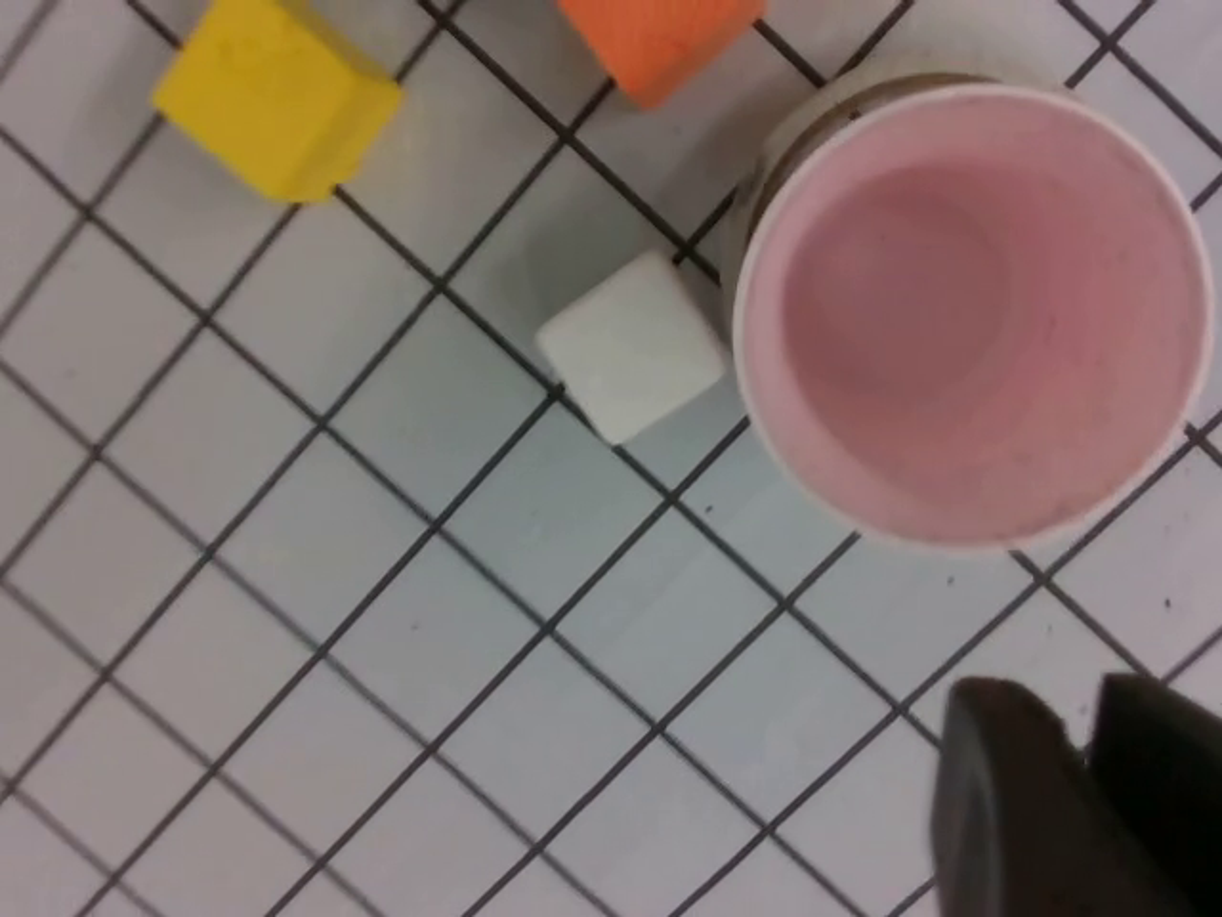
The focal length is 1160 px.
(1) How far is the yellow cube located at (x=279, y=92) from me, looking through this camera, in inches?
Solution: 10.1 in
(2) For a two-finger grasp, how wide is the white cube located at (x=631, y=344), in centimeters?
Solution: 3.5 cm
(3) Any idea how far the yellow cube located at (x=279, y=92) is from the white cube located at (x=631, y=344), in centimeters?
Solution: 9.5 cm
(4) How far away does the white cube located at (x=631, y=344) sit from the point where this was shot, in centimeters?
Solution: 26.3 cm
